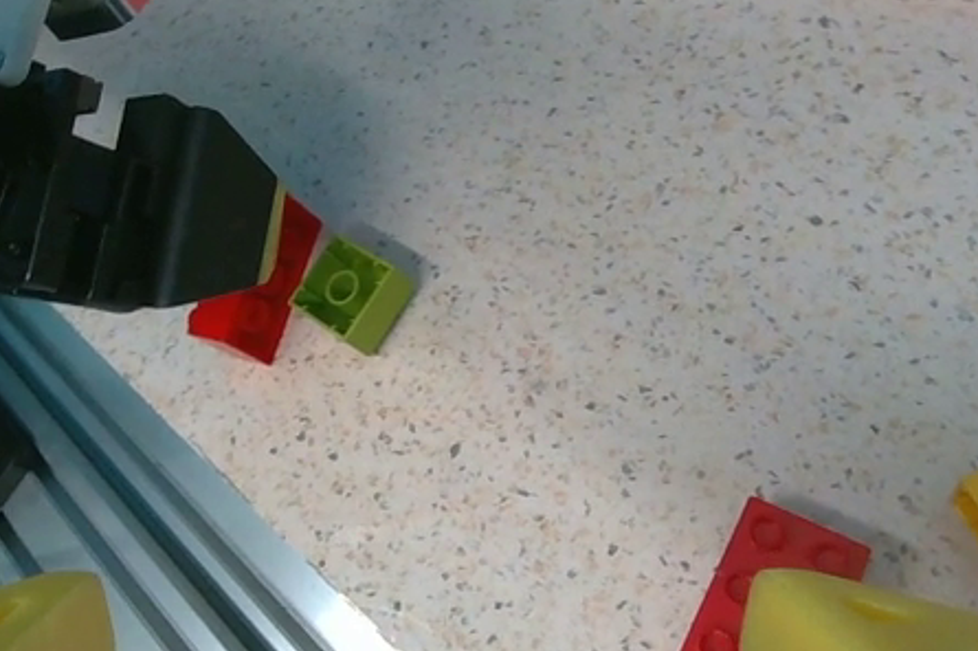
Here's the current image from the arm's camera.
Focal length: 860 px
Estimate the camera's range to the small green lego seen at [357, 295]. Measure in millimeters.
around 309 mm
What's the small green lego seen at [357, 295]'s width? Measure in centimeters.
around 3.7 cm
